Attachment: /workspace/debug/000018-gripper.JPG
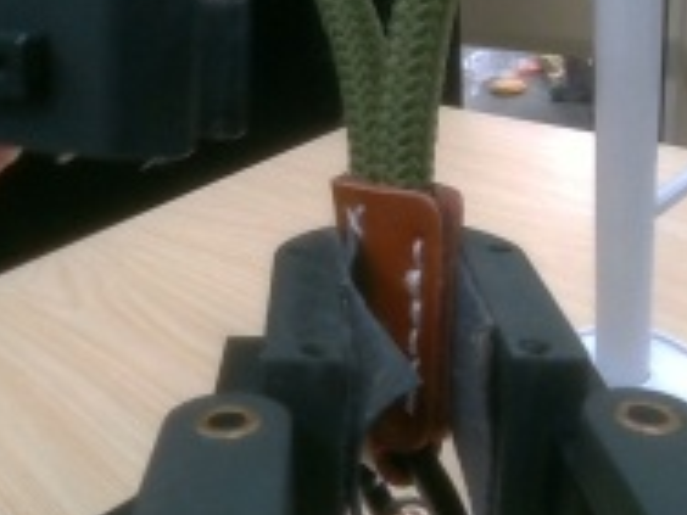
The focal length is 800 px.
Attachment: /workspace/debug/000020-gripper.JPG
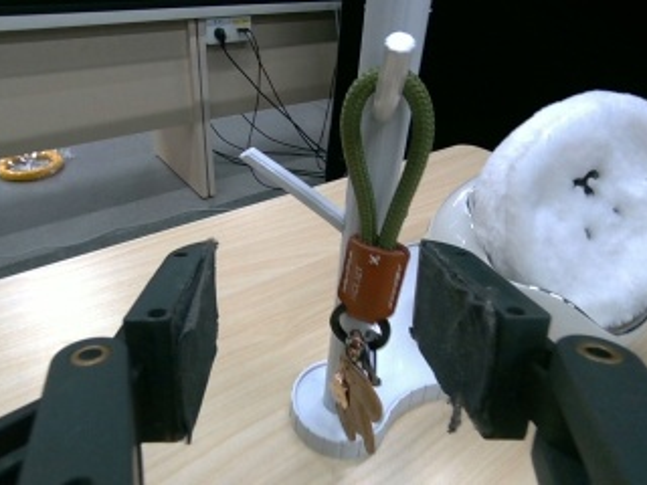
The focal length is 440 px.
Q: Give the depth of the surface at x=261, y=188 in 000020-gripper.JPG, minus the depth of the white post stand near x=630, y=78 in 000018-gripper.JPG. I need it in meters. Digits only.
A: 1.524
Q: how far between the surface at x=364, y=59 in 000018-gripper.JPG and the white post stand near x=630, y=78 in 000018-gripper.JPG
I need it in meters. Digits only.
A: 0.187
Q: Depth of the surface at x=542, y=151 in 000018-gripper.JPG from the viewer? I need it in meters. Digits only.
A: 0.534
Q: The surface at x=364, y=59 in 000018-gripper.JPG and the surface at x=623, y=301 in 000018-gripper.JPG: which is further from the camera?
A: surface at x=623, y=301 in 000018-gripper.JPG
